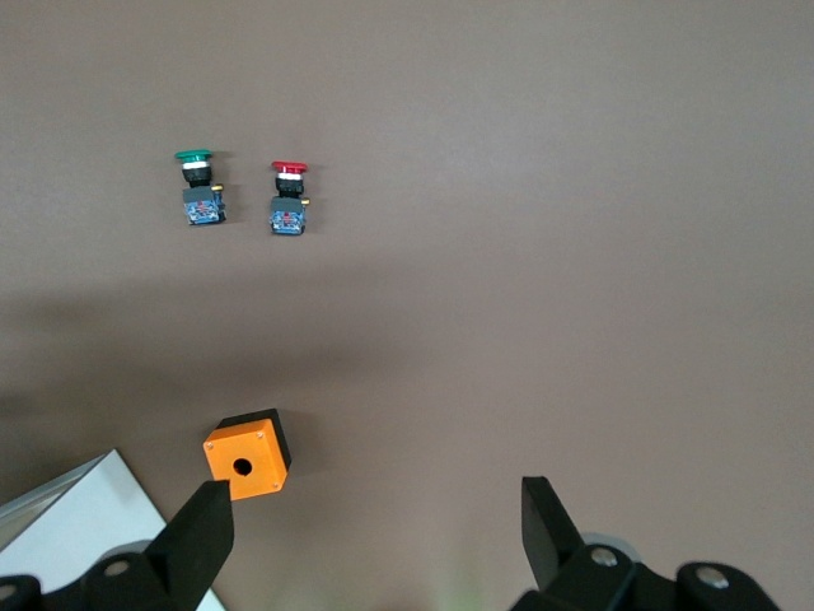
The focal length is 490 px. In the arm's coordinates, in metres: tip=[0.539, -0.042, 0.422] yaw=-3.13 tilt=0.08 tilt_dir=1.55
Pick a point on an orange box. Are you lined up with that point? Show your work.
Orange box: at (247, 448)
Where the gripper would land: (398, 286)
Error right in the image ≈ -0.174 m
Error up in the image ≈ -0.175 m
Image right, in the arm's axes = (cos(yaw), sin(yaw)) = (cos(-3.13), sin(-3.13)) = (-1.000, -0.012)
Image up, in the arm's axes = (-sin(yaw), cos(yaw)) = (0.012, -1.000)
Move = error right × image right + error up × image up = -0.174 × (-1.000, -0.012) + (-0.175) × (0.012, -1.000) = (0.172, 0.177) m
New position = tip + move = (0.539, -0.042) + (0.172, 0.177) = (0.711, 0.135) m
Length of the move = √(0.172² + 0.177²) = 0.247 m
Lined up (within 0.02 m)? 0.247 ≥ 0.02, so no
